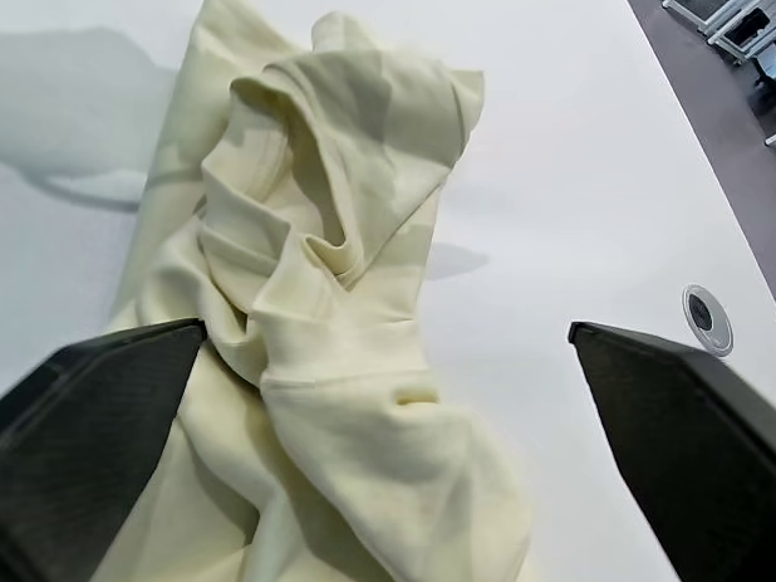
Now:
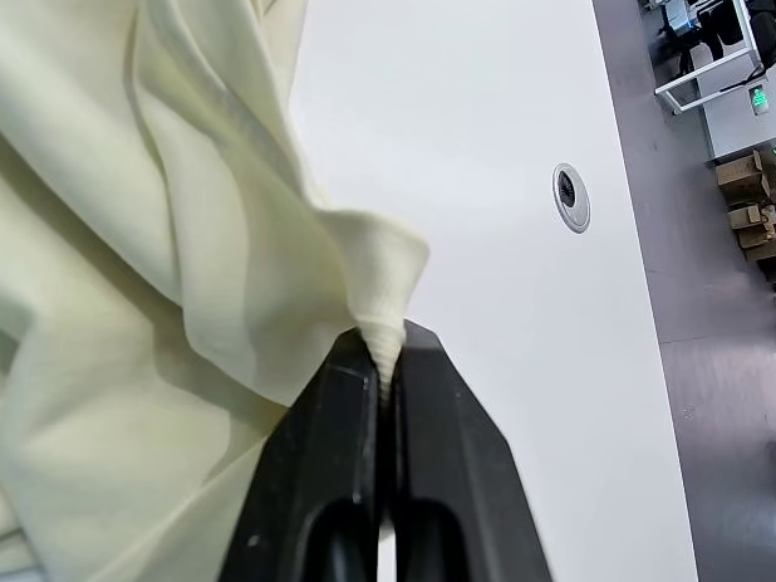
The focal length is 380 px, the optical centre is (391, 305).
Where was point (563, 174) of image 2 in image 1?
[693, 297]
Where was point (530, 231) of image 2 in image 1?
hidden
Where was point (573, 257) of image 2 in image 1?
hidden
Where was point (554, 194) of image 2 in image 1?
[687, 319]
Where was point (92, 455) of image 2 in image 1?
out of view
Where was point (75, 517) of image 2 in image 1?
out of view
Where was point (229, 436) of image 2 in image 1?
out of view
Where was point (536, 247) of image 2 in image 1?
hidden
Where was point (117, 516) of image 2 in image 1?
out of view
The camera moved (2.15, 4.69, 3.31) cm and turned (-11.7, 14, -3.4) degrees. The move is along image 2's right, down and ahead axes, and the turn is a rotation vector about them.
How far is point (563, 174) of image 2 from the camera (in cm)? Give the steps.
Match in image 1: (693, 297)
Lens distortion: small
With the camera's turn undone = (693, 297) rotated by (11.7, -14, 3.4) degrees = (570, 238)
Parallax in y = 238 - 174 = 64 px
Pixels from centre = 238 - 305 = -67 px
Depth = (focal length × move down - pixels from centre × move ahead) / parallax = (380 × 4.69 - (-67) × 3.31) / 64 = (1782.2 - (-221.77)) / 64 = 2003.97 / 64 = 31.3 cm
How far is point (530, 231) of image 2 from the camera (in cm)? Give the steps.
Match in image 1: hidden, so can't triangulate
Depth by eye ≈ 27.5 cm
